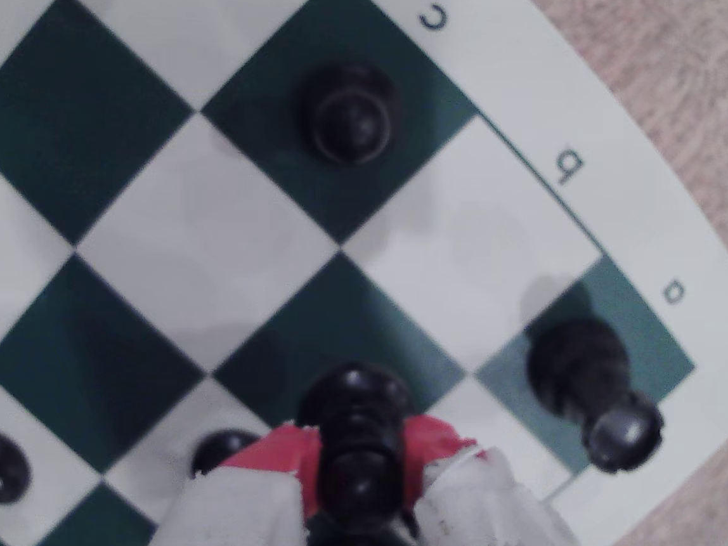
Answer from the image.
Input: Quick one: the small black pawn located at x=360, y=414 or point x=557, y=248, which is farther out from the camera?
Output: Looks like point x=557, y=248.
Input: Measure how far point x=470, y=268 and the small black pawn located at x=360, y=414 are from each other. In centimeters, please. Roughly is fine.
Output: Approximately 5 cm.
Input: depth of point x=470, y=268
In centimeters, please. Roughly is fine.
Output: 15 cm.
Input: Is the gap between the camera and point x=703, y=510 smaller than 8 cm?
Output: No.
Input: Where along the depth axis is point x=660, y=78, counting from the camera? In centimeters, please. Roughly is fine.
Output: Maybe 14 cm.
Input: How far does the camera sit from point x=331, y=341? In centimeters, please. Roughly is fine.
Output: Looks like 15 cm.
